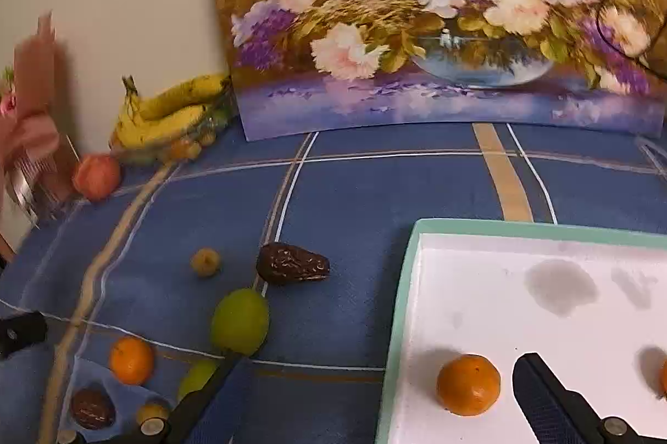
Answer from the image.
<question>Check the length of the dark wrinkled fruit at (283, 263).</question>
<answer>0.06 m.</answer>
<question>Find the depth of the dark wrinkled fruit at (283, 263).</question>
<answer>0.24 m.</answer>
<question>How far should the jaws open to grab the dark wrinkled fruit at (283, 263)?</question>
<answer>0.03 m.</answer>
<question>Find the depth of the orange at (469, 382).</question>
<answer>0.16 m.</answer>
